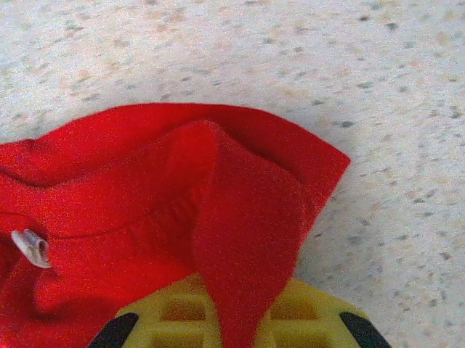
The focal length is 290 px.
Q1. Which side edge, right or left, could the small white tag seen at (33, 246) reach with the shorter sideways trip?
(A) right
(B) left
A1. (B) left

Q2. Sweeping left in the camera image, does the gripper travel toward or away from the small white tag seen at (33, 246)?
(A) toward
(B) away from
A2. (A) toward

